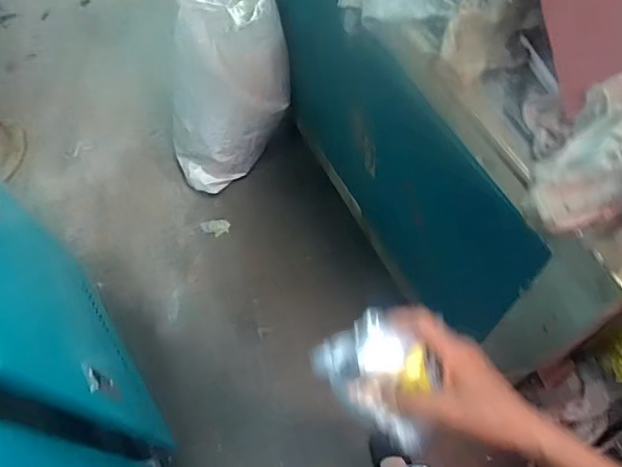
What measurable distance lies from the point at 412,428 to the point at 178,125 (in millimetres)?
1381

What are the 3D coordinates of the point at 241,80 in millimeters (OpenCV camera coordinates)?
(-187, -419, 1410)

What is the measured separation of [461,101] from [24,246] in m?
0.92

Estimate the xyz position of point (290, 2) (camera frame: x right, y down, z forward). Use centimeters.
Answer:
(-4.7, -57.9, 128.7)

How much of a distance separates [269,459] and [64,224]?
996mm

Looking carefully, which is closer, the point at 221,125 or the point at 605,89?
the point at 605,89

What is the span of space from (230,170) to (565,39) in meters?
1.22

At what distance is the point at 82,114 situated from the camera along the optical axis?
1941 millimetres

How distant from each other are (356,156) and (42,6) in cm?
172.6

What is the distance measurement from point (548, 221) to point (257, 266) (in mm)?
1123

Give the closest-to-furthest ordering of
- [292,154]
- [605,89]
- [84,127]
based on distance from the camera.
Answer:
1. [605,89]
2. [292,154]
3. [84,127]

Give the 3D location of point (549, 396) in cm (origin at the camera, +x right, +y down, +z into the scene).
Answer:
(44.3, 30.1, 91.3)

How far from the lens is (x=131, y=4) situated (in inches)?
85.93

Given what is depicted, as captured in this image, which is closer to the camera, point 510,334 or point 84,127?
point 510,334

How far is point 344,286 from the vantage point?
152.0cm

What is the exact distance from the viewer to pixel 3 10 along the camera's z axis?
86.95 inches

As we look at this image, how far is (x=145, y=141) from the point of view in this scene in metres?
1.88

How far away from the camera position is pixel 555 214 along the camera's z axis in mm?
595

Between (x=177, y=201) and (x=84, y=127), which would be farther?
(x=84, y=127)

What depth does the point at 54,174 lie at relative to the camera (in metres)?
1.82

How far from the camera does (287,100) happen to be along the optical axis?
1574mm

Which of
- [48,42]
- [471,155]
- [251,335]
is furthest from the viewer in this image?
[48,42]

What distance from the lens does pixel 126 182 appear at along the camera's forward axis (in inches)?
71.22
